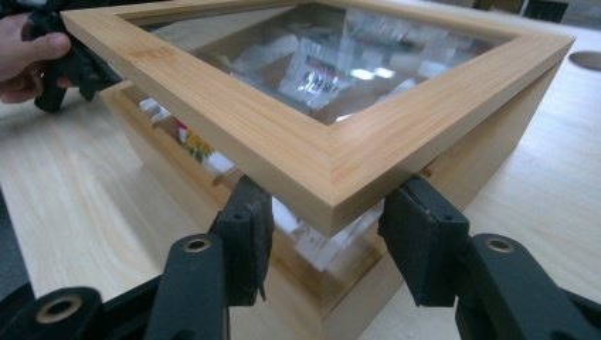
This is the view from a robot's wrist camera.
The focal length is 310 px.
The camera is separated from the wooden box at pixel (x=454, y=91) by 12.1 cm.
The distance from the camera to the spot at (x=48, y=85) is 32.7 cm.
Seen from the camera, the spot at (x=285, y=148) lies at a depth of 8.5 cm.
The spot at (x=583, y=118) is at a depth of 26.8 cm.
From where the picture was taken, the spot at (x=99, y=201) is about 24.9 cm away.
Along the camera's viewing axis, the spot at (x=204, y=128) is 10.3 cm out.
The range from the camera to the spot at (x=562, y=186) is 21.9 cm.
